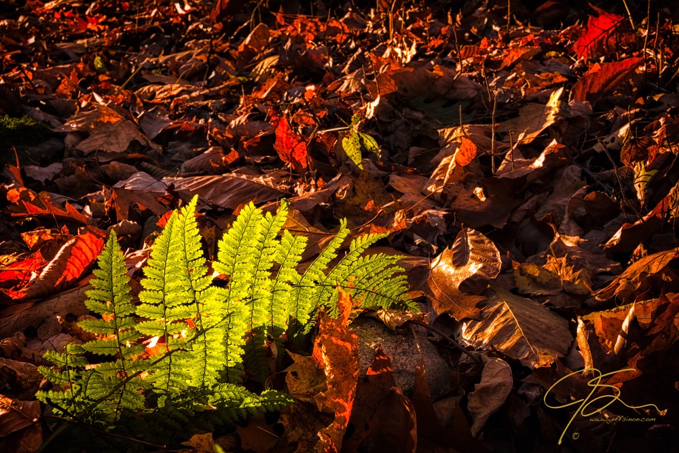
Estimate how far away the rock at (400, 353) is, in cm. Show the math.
Endpoints: (349, 328), (450, 372)
Physical size ~ 10.9 cm
Size in pixels = sqrt((450 - 349)**2 + (372 - 328)**2) = 110 px
Focal length ~ 1420 px
Depth = focal length * physical size / size in pixels = 1420 * 10.9 / 110 = 140.7 cm
